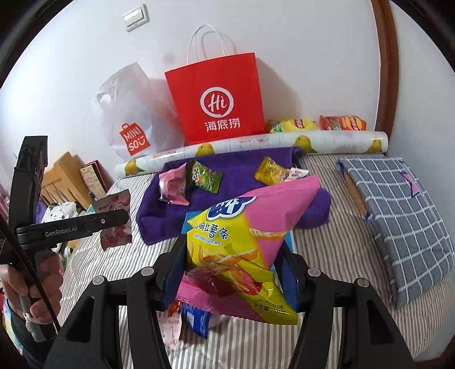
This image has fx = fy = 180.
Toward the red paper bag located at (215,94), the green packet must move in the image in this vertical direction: up.
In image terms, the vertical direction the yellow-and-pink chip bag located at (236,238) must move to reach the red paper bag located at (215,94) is up.
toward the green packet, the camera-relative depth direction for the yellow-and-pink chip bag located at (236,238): farther
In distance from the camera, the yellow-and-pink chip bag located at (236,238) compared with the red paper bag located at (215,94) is closer.
